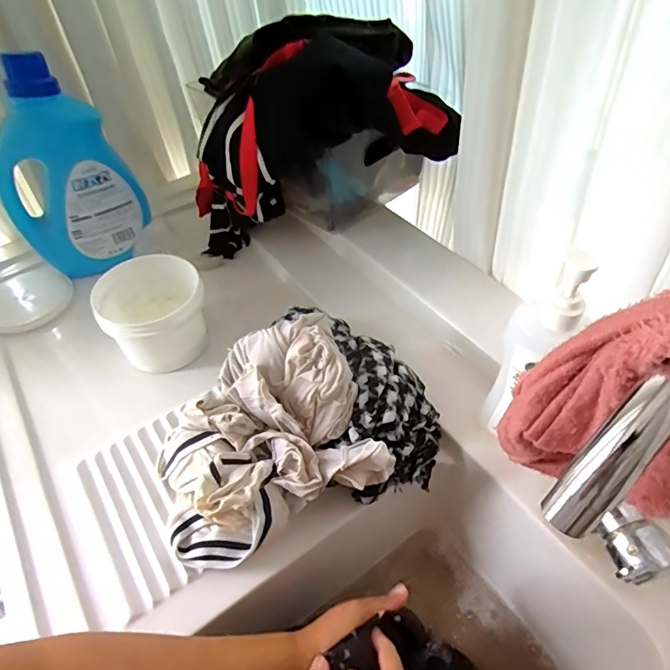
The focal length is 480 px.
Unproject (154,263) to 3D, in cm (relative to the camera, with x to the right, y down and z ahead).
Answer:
(-22.5, -8.9, 59.4)

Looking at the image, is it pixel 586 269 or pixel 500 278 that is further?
pixel 500 278

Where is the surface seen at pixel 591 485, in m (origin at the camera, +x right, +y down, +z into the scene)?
(0.109, 0.064, 0.204)

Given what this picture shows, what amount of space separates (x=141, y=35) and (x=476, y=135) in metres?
0.49

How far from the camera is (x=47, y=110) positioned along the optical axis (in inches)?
24.33

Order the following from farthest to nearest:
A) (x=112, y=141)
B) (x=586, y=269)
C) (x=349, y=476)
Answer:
(x=112, y=141) → (x=349, y=476) → (x=586, y=269)

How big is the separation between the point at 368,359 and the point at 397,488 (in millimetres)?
135

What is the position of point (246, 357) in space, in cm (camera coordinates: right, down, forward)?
(-8.7, 2.2, 46.7)

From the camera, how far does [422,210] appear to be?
745mm

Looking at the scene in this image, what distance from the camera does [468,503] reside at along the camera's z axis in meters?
0.52

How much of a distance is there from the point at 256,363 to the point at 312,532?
0.17 m

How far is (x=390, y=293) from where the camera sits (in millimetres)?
622

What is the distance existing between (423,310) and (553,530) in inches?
11.17

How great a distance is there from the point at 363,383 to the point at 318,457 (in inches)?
3.32

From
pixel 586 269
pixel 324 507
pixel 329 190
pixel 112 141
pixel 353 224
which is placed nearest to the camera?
pixel 586 269

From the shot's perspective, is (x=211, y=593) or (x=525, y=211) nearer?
(x=211, y=593)

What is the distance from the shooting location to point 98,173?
2.063ft

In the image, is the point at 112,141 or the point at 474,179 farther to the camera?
the point at 112,141

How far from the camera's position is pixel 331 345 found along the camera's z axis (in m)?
0.44

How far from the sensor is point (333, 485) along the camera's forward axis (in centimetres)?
47.1

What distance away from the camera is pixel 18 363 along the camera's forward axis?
677 millimetres

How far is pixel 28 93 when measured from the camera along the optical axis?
592 millimetres
